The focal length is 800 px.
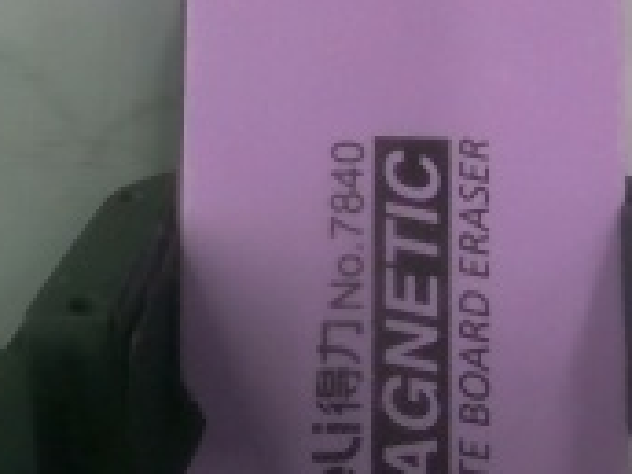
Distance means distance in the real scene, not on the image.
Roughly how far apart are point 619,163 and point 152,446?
0.174 ft

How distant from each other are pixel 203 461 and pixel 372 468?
0.016 m

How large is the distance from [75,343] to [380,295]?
0.029 m

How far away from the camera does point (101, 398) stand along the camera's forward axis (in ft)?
0.218

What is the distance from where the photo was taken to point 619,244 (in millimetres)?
80

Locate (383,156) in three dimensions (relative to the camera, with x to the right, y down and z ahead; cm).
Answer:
(0.7, -0.8, 7.8)

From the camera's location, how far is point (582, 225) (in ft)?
0.262

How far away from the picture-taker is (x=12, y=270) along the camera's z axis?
0.104 metres

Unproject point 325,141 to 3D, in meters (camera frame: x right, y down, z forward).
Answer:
(0.001, -0.009, 0.078)

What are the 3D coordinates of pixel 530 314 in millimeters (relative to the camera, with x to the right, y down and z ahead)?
(21, 7, 79)

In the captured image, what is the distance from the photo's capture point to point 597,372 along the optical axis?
80mm

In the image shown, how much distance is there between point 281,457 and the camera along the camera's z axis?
77mm

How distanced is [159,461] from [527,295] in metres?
0.038

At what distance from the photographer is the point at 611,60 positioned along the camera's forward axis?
81 millimetres

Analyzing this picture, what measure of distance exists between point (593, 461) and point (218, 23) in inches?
2.25

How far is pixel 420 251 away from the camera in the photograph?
0.078m

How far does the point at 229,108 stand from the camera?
79 mm

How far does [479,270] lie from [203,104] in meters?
0.032
